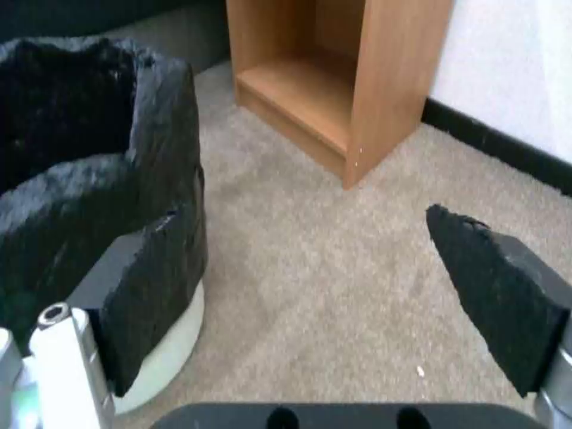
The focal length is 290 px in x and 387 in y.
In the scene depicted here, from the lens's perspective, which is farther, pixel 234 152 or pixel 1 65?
pixel 234 152

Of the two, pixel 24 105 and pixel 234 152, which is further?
pixel 234 152

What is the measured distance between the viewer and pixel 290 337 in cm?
41.8

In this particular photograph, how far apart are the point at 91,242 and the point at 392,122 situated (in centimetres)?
58.5

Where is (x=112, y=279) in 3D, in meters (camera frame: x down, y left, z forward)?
(0.013, 0.048, 0.079)

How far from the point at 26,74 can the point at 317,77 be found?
1.957 feet

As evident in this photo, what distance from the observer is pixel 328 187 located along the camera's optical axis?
60.8 centimetres

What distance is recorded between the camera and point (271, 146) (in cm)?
69.5

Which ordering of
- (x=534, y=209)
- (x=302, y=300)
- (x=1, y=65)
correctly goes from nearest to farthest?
1. (x=1, y=65)
2. (x=302, y=300)
3. (x=534, y=209)

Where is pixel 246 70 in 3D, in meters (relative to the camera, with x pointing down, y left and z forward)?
(-0.296, 0.109, 0.783)

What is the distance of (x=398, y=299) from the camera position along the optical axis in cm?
45.6

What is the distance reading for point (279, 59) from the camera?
0.820 metres

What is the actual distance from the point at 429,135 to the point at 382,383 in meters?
0.522

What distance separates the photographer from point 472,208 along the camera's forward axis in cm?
57.7

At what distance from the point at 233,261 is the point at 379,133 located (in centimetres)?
36.1

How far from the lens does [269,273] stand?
483 mm

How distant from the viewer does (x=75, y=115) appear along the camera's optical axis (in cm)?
36.0

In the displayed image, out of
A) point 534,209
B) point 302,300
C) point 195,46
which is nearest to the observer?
point 302,300

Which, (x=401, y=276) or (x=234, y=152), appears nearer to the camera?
(x=401, y=276)

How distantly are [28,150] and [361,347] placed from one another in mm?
469

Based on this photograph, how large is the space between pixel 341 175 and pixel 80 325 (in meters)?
0.585

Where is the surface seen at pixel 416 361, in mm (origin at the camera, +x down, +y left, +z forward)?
(150, -179, 399)

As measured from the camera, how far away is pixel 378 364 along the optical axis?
396 mm
